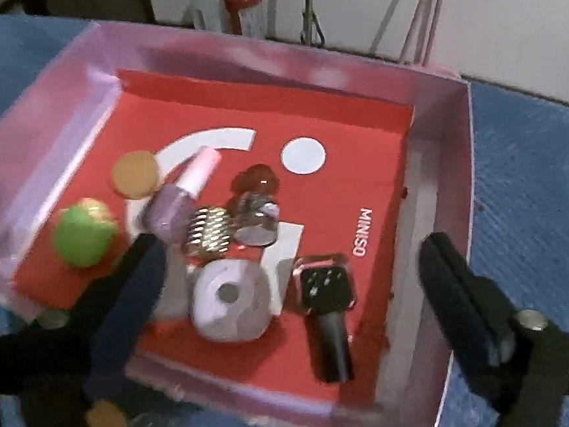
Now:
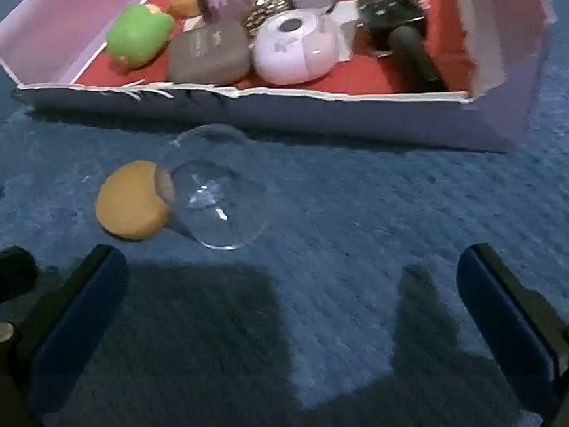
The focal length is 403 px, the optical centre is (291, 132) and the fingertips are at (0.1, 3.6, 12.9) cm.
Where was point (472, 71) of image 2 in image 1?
[384, 353]
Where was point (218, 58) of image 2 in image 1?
[159, 307]
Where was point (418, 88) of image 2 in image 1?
[329, 381]
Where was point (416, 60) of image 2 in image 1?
[335, 353]
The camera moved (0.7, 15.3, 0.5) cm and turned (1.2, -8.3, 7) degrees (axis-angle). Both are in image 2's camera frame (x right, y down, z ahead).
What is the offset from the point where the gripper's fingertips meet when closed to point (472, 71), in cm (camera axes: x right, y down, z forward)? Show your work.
In image 1: (384, 353)
Lens distortion: too large to triangulate
Depth by eye ≈ 18.8 cm
Right of the camera ≈ 9.2 cm
Down from the camera ≈ -3.1 cm
Offset = (right, down, depth) − fingertips = (9.2, -3.1, 18.8) − (0.1, 3.6, 12.9) = (9.1, -6.7, 5.9) cm
Between the fingers? no
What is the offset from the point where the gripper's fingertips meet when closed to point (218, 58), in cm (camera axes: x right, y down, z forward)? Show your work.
In image 1: (159, 307)
Lens distortion: too large to triangulate
Depth by eye ≈ 21.2 cm
Right of the camera = (x − centre x) × depth ÷ focal length = (218 − 291) × 21.2 ÷ 403 = -3.8 cm
Down from the camera = (y − centre y) × depth ÷ focal length = (58 − 132) × 21.2 ÷ 403 = -3.9 cm
Offset = (right, down, depth) − fingertips = (-3.8, -3.9, 21.2) − (0.1, 3.6, 12.9) = (-3.9, -7.5, 8.3) cm
Between the fingers? no
